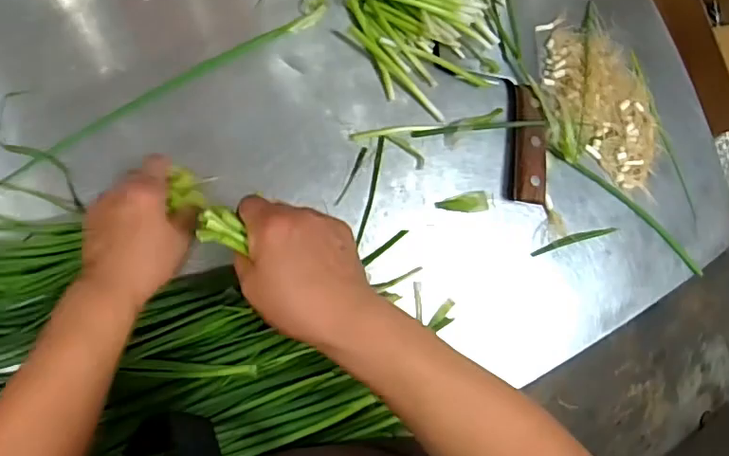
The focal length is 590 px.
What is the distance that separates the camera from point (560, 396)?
151.0 cm

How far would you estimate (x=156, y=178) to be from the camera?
1.331 feet

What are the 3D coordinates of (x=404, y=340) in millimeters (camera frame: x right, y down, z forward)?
(26, 69, 362)

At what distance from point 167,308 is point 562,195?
16.07 inches

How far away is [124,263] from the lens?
0.38 metres

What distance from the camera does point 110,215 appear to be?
388mm

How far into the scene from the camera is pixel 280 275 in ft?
1.19

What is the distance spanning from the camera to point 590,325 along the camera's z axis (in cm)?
59.2

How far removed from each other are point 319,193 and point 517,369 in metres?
0.26

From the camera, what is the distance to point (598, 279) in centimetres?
59.1

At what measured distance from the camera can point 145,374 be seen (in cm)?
45.4

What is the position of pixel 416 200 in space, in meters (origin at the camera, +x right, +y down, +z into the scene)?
(0.049, -0.026, 0.544)

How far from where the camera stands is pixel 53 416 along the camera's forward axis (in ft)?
1.00

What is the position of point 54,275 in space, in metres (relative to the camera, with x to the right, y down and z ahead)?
(-0.266, 0.039, 0.454)
